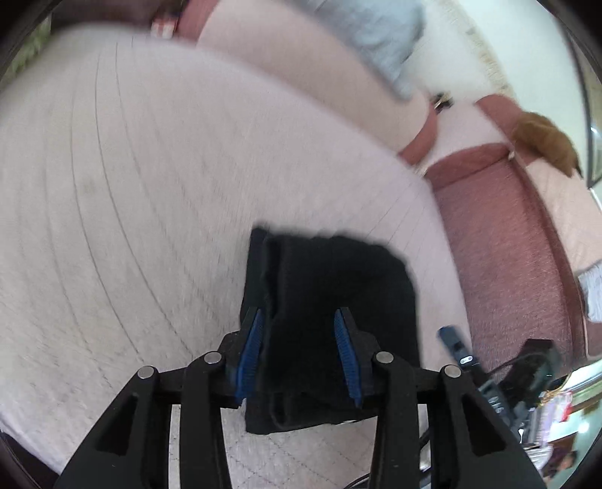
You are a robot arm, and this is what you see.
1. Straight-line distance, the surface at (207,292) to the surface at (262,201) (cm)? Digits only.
11.9
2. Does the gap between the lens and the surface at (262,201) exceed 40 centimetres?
No.
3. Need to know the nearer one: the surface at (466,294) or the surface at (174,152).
surface at (174,152)
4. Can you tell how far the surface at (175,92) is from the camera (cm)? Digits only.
22.9
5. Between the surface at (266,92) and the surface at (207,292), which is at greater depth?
surface at (266,92)
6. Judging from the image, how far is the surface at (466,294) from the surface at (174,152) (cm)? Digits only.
74.5
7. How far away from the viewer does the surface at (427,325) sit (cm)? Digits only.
35.5
